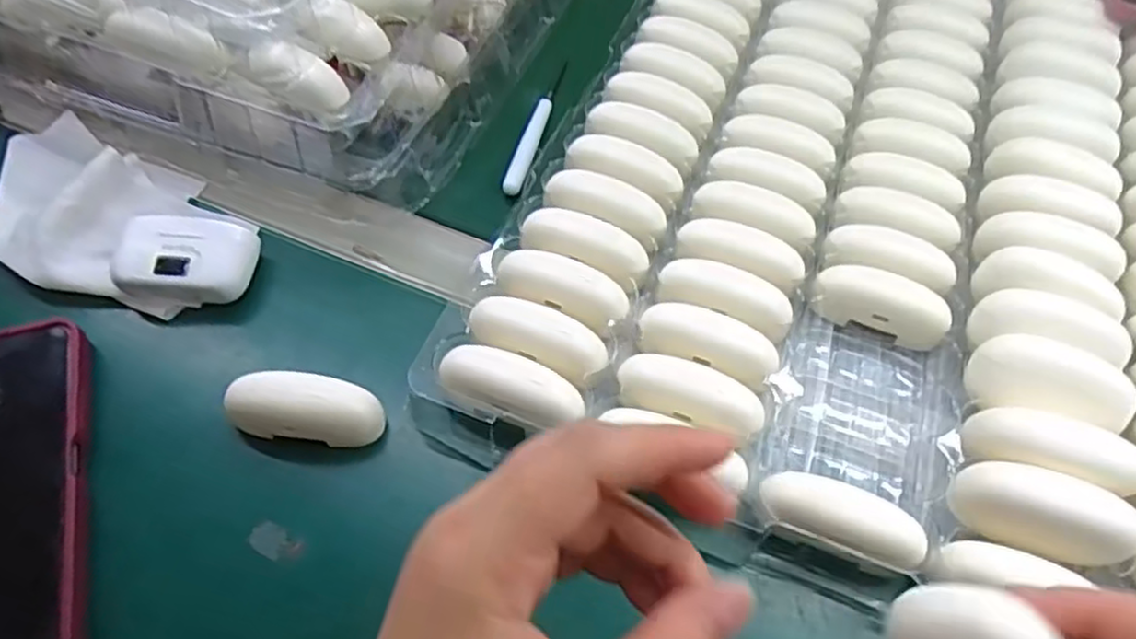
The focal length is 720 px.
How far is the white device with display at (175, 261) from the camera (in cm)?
35.9
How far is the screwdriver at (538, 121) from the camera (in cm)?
45.0
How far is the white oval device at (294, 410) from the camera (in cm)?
32.3
